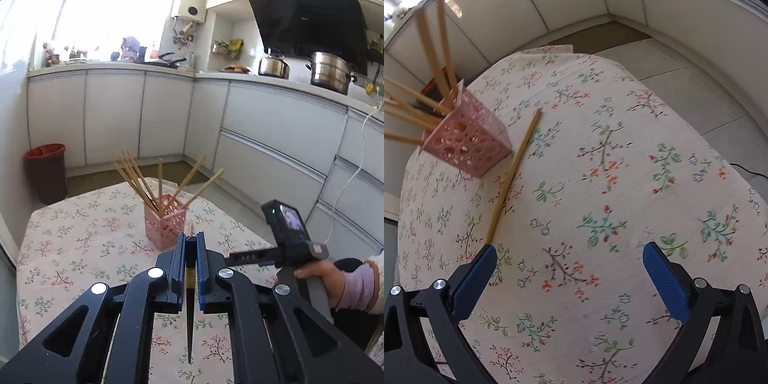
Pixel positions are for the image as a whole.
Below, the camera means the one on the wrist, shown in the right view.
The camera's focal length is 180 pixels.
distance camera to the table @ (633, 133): 18.1 centimetres
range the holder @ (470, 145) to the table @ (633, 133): 18.3 centimetres
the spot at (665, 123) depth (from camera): 17.3 centimetres
